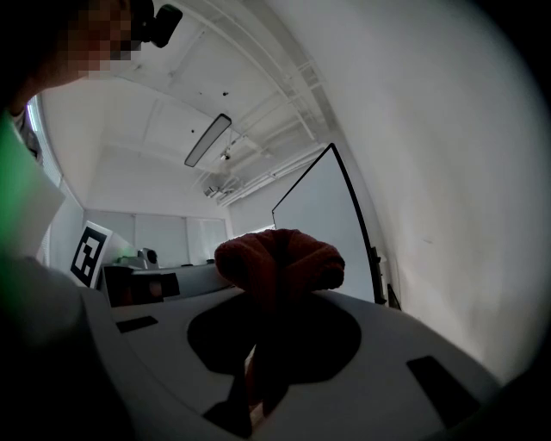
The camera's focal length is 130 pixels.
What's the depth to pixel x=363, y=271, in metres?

0.540 metres, roughly.

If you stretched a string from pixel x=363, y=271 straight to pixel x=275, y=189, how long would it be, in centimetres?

They're about 280.8 centimetres apart.

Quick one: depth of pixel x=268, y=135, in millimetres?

Maybe 2637 millimetres.

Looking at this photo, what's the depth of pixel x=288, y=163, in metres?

I'd say 2.517 metres.

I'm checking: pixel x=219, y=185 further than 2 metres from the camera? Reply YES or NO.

YES

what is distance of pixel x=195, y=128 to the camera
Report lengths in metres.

2.040 metres from the camera.

